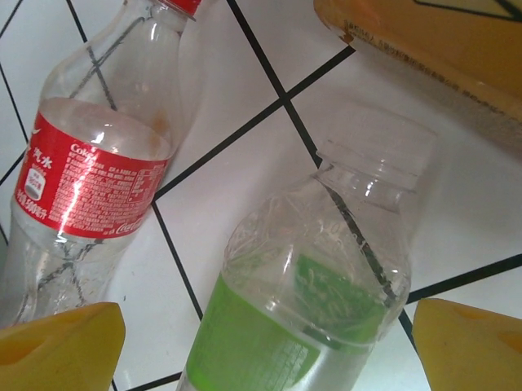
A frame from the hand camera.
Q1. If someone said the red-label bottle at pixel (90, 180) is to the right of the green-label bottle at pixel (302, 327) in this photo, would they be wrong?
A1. yes

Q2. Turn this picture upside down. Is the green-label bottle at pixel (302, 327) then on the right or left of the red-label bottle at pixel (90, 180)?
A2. left

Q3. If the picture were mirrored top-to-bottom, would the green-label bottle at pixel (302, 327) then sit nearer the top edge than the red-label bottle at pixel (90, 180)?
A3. yes

